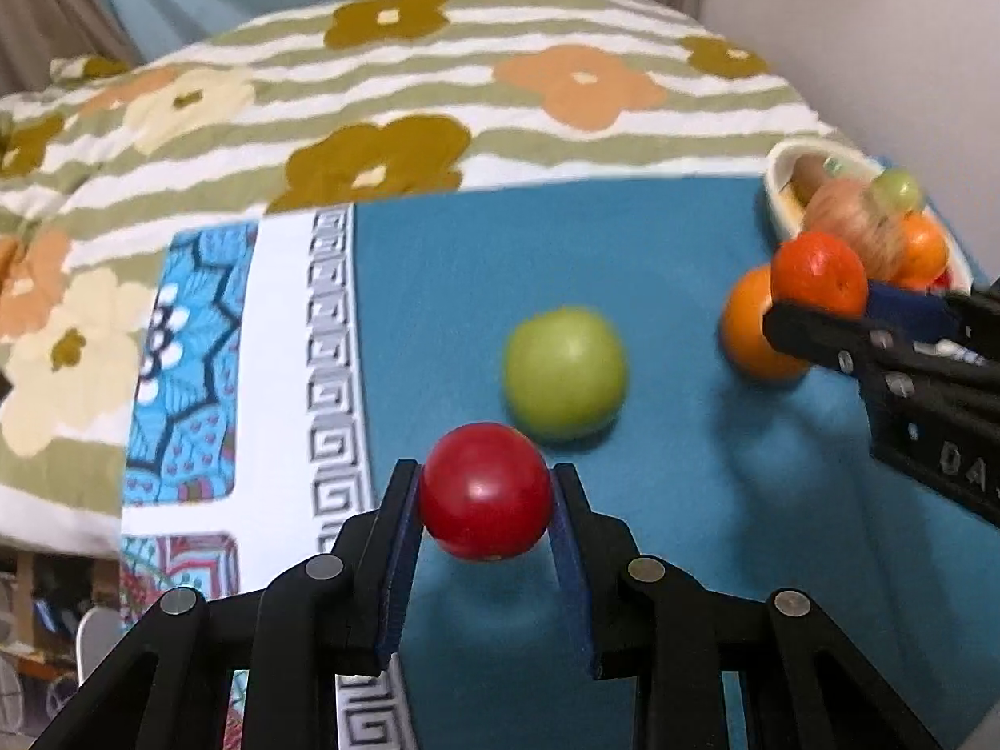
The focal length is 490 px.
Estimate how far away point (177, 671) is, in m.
0.05
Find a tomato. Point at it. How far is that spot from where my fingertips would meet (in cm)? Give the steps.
Where the fingertips would meet: pixel (484, 479), depth ≈ 13.1 cm
Tomato: pixel (486, 490), depth ≈ 10.0 cm
Forward = object depth − fingertip depth = 10.0 − 13.1 = -3.1 cm
Right of the fingertips ≈ 0.0 cm
Down from the fingertips ≈ -0.6 cm
Distance = √(forward² + right² + down²) = √((-3.1)² + 0.0² + (-0.6)²) = 3.2 cm
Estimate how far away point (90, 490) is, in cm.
36.1
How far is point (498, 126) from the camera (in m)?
0.64
